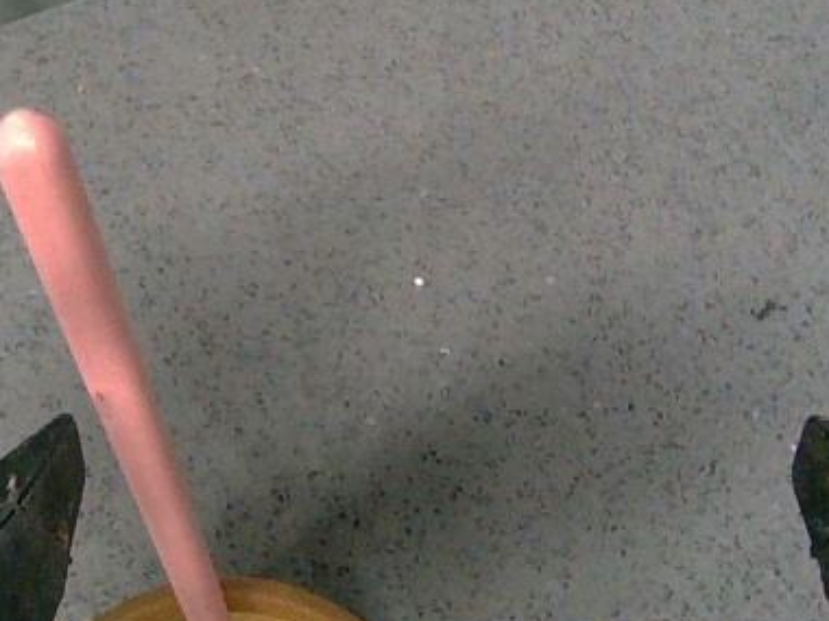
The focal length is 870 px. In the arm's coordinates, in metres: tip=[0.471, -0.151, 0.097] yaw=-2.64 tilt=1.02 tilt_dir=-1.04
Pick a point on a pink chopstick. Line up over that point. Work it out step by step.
Pink chopstick: at (31, 155)
Spot straight below the gripper: (399, 604)
Gap right in the picture ≈ -0.040 m
Gap up in the picture ≈ 0.023 m
Picture right, in the arm's axes = (cos(yaw), sin(yaw)) = (cos(-2.64), sin(-2.64)) = (-0.877, -0.481)
Picture up, in the arm's axes = (-sin(yaw), cos(yaw)) = (0.481, -0.877)
Move = gap right × picture right + gap up × picture up = -0.040 × (-0.877, -0.481) + 0.023 × (0.481, -0.877) = (0.046, -0.001) m
Target = tip + move = (0.471, -0.151) + (0.046, -0.001) = (0.517, -0.152) m
Distance to move = √(0.046² + (-0.001)²) = 0.046 m
Lined up already (within 0.02 m)? 0.046 ≥ 0.02, so no
